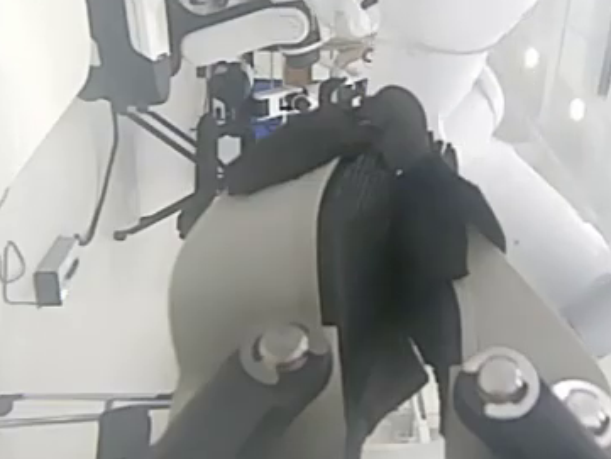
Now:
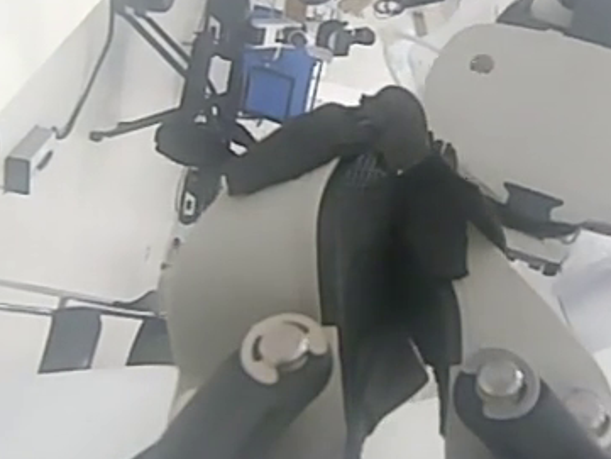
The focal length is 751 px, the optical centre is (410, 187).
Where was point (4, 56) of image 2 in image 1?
out of view
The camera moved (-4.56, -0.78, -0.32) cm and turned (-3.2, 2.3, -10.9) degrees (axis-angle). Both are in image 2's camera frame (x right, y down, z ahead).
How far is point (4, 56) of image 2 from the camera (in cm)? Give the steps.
Same point in image 1: out of view, so can't triangulate
Depth ≈ 54.3 cm
